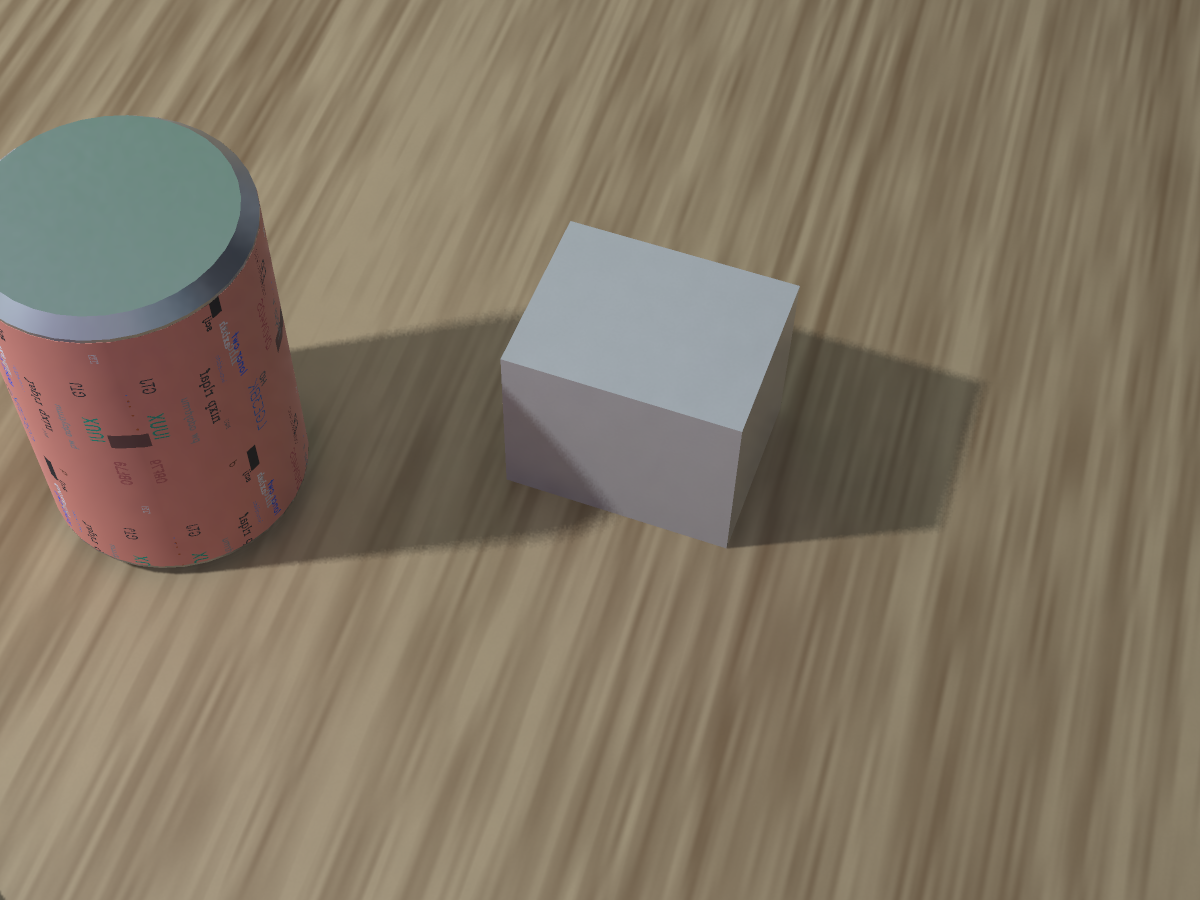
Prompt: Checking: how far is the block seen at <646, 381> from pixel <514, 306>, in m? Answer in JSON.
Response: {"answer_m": 0.100}

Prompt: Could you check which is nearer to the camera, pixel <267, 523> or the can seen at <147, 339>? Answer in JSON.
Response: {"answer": "can seen at <147, 339>"}

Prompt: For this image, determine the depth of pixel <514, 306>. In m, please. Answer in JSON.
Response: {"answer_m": 0.567}

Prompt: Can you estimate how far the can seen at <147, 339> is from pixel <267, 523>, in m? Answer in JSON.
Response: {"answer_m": 0.097}

